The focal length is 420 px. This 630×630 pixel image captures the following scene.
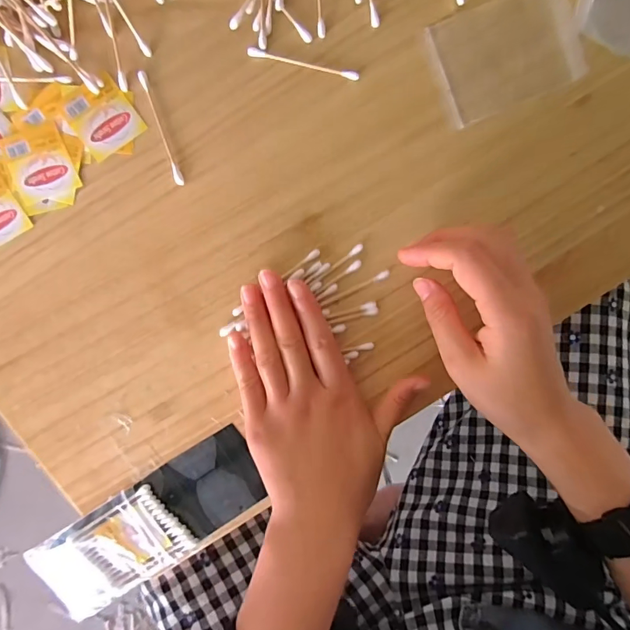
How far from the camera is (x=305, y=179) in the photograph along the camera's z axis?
276mm

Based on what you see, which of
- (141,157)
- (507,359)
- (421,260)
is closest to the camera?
(507,359)

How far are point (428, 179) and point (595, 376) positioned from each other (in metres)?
0.202

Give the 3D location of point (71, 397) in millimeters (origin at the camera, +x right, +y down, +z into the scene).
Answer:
(-165, 56, 301)

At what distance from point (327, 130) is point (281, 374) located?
0.533 ft

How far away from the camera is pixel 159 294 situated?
288 mm

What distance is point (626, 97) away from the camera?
0.267 m

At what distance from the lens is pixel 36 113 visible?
0.269m

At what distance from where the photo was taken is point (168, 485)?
312 millimetres

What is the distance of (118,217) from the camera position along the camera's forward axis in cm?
28.2

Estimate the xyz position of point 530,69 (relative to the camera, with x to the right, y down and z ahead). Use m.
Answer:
(0.142, -0.161, 0.261)

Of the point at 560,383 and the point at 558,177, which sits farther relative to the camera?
the point at 558,177

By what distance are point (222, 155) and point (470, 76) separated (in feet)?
0.560

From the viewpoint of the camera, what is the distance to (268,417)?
27.6 centimetres

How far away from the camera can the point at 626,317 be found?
0.319 meters

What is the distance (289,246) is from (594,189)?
0.216 m

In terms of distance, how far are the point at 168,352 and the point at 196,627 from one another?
0.210 m

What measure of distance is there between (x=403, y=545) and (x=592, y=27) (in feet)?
1.302

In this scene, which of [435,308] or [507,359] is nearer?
[507,359]

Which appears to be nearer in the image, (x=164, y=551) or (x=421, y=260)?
(x=421, y=260)

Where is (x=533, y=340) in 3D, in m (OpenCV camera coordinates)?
(0.115, 0.013, 0.214)

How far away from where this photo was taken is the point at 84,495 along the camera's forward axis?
0.312m

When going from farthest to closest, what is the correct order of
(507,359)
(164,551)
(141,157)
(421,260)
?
(164,551), (141,157), (421,260), (507,359)
